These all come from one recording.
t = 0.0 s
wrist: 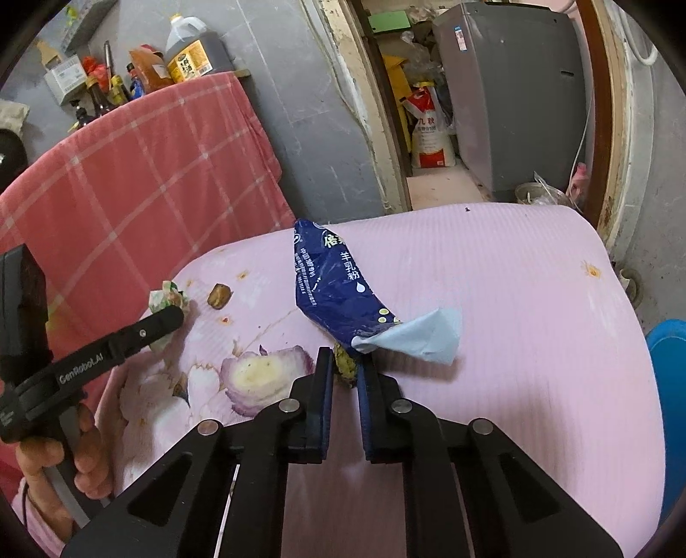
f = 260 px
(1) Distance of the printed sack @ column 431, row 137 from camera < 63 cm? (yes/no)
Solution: No.
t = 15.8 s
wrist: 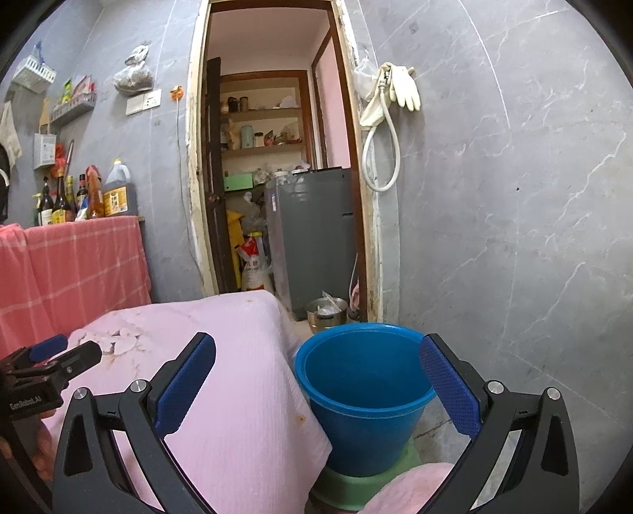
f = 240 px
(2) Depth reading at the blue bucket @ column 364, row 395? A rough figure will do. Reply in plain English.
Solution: It's 52 cm away.
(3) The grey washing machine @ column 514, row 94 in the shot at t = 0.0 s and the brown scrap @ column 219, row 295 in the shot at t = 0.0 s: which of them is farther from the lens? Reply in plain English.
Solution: The grey washing machine is farther.
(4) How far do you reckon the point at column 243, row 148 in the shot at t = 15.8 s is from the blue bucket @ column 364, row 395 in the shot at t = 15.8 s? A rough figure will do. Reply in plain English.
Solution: It comes to 211 cm.
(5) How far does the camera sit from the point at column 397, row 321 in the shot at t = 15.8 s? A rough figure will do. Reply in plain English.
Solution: The camera is 114 cm from the point at column 397, row 321 in the shot at t = 15.8 s.
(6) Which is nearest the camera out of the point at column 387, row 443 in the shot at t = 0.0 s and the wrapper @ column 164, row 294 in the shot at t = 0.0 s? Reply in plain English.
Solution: Looks like the point at column 387, row 443 in the shot at t = 0.0 s.
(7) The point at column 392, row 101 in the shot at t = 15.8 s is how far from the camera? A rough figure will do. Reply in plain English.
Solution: Its depth is about 83 cm.
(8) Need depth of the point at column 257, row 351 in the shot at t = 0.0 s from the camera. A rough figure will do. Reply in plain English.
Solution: The depth is 16 cm.
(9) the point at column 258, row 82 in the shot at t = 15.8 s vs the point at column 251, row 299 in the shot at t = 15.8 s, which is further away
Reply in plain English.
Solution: The point at column 258, row 82 in the shot at t = 15.8 s sits farther back.
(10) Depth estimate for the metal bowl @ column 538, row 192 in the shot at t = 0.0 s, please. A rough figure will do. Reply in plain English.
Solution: It's about 73 cm away.
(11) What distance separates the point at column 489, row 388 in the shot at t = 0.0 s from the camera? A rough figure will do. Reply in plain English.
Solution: Looks like 9 cm.
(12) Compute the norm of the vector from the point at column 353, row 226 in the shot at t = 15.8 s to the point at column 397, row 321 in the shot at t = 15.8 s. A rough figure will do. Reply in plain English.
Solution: About 60 cm apart.
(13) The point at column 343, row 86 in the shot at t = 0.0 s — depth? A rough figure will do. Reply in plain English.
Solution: The point at column 343, row 86 in the shot at t = 0.0 s sits about 45 cm away.
